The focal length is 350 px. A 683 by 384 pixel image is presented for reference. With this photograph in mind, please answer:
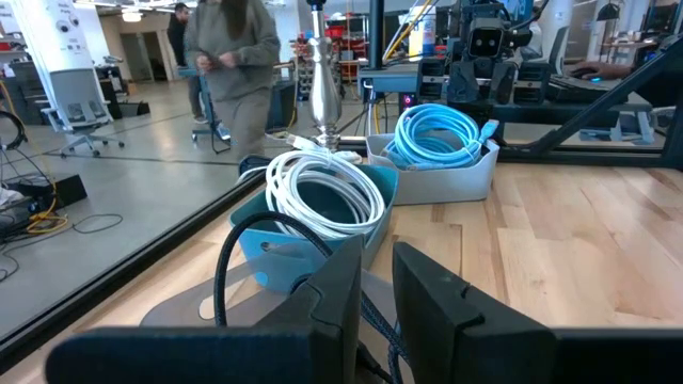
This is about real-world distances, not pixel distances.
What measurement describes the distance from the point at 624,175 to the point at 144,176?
3558 mm

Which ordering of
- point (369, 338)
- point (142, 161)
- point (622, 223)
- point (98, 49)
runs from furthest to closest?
point (98, 49), point (142, 161), point (622, 223), point (369, 338)

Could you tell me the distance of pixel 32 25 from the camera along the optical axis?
11.661 feet

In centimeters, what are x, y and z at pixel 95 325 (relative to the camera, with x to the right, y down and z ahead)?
(-27.2, 14.3, 37.4)

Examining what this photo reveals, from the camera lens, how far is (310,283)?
77 mm

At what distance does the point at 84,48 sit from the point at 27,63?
2.446 ft

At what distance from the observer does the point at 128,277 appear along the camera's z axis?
0.441 meters

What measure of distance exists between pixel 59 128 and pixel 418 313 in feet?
17.932

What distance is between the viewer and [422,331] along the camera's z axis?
0.251ft

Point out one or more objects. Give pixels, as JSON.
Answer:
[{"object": "dark blue bin", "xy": [319, 203]}, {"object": "person", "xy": [236, 53]}]

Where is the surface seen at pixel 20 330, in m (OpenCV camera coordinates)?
(-0.314, 0.130, 0.332)

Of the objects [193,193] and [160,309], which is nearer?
[160,309]

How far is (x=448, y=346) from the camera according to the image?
0.062m

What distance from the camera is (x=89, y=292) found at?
39.0cm

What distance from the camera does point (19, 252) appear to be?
229.4cm

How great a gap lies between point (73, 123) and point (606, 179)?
201.92 inches

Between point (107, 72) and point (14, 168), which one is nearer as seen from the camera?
point (14, 168)

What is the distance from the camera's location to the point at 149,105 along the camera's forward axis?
16.764ft
